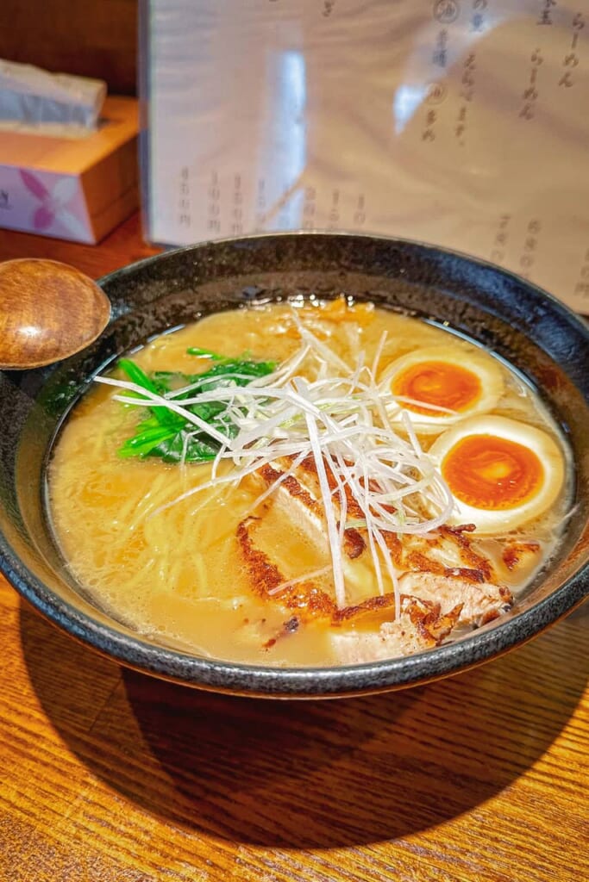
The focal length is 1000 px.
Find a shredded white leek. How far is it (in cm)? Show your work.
Position in the image: (331, 440)
Edge pixels: (98, 376), (448, 517)
Apparent size = √((448 - 98)² + (517 - 376)²) = 377 px
Actual size ≈ 14.9 cm
Depth = focal length · actual size / apparent size = 1000 · 14.9 / 377 = 39.5 cm
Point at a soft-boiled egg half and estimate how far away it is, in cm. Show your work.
Position in the image: (499, 472)
Edge pixels: (430, 450), (560, 489)
Apparent size = √((560 - 430)² + (489 - 450)²) = 136 px
Actual size ≈ 5.5 cm
Depth = focal length · actual size / apparent size = 1000 · 5.5 / 136 = 40.4 cm
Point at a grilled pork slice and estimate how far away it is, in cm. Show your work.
Position in the image: (396, 634)
Edge pixels: (333, 653), (459, 614)
Apparent size = √((459 - 333)² + (653 - 614)²) = 132 px
Actual size ≈ 4.4 cm
Depth = focal length · actual size / apparent size = 1000 · 4.4 / 132 = 33.3 cm
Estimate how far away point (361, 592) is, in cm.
35.5
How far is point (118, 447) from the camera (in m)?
0.42
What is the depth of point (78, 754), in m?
0.35
